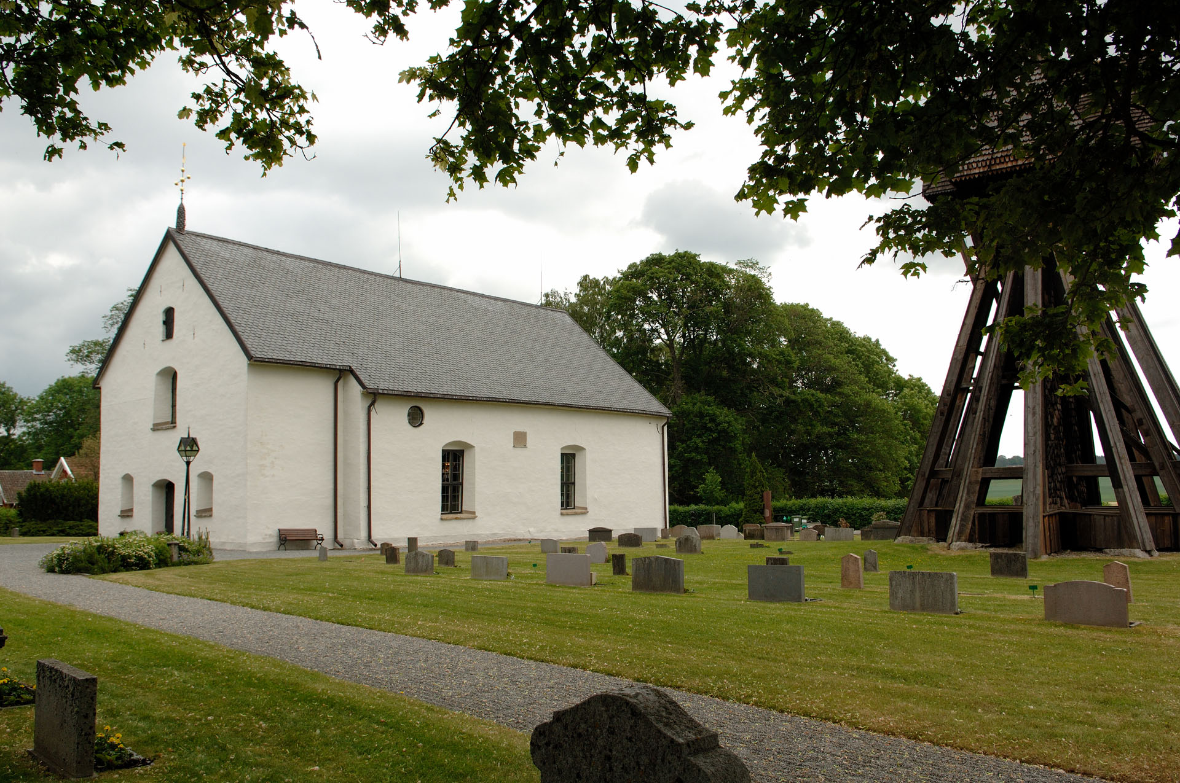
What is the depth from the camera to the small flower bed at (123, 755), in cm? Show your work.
Edges: (94, 760), (151, 760)
Actual span across the line of sight ≈ 34.5 cm
Span in pixels = 151 - 94 = 57 px
Focal length ≈ 790 px
Depth = focal length · actual span / span in pixels = 790 · 34.5 / 57 = 478.2 cm
